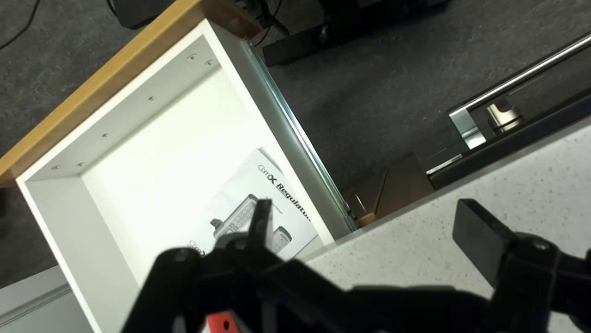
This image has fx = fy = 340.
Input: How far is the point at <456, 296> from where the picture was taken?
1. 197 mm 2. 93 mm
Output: 2
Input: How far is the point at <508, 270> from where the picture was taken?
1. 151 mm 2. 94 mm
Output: 2
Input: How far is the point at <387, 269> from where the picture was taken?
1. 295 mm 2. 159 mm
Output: 1
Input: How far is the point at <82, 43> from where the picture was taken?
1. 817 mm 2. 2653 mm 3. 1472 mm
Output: 3
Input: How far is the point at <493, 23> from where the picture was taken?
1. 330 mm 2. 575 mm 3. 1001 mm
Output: 3
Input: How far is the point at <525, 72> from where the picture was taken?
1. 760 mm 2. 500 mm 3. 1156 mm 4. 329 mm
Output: 2
